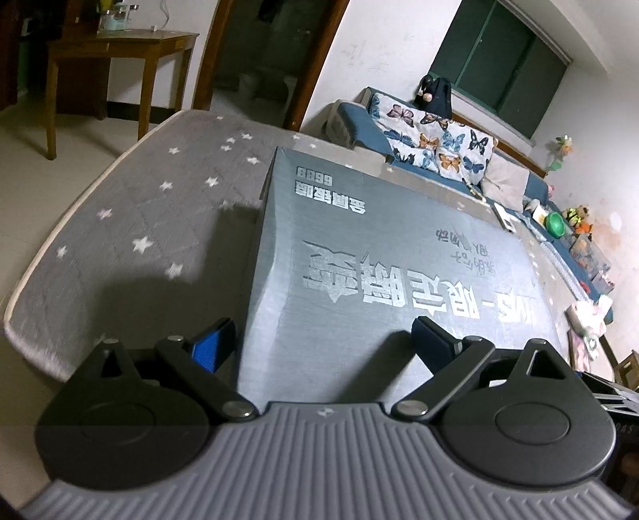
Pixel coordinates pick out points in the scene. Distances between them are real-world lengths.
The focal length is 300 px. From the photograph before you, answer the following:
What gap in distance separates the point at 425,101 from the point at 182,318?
2.248 m

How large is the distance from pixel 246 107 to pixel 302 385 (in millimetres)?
3119

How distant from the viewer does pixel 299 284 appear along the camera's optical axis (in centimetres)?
14.2

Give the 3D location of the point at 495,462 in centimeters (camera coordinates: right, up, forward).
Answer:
(3.2, -4.0, 4.1)

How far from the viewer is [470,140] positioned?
2070 mm

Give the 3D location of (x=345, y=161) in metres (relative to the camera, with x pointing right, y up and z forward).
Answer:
(0.045, 0.228, 0.712)

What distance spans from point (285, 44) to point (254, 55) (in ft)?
1.303

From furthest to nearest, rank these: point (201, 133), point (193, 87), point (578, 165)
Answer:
point (578, 165)
point (193, 87)
point (201, 133)

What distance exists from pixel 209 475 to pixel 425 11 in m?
2.476

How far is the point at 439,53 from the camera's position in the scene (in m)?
2.365

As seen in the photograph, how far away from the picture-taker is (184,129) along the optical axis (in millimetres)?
568

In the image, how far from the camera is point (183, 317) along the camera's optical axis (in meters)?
0.271

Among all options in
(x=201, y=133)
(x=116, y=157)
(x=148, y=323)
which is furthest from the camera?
(x=116, y=157)

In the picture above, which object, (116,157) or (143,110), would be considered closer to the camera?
(143,110)

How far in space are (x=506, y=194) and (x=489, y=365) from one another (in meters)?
2.751

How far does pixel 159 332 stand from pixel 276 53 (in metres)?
3.663

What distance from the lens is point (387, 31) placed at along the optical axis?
168.5 cm

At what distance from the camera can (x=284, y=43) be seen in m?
2.875

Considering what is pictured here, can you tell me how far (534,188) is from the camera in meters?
2.492

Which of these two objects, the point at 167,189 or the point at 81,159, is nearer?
the point at 167,189

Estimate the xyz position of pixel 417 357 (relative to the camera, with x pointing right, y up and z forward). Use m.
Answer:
(0.047, -0.052, 0.144)

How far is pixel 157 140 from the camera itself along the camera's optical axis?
501 mm

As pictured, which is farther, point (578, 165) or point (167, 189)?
point (578, 165)
